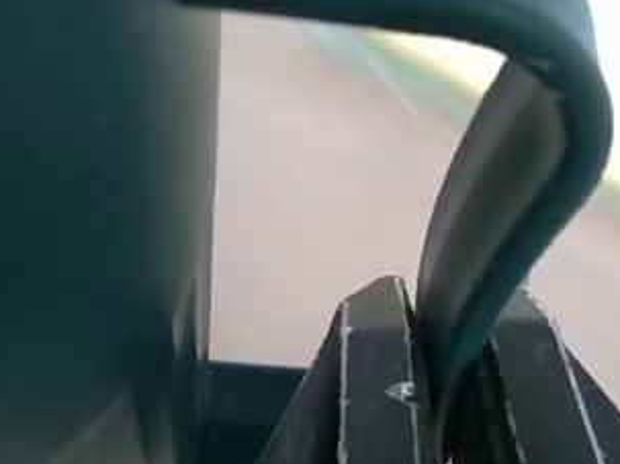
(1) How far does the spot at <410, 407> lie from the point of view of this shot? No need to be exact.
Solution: 7 cm
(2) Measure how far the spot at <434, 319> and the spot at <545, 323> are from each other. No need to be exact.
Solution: 1 cm
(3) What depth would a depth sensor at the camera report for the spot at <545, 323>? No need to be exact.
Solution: 7 cm
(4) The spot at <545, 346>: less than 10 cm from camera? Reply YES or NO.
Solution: YES
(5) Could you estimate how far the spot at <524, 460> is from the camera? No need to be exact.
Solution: 6 cm
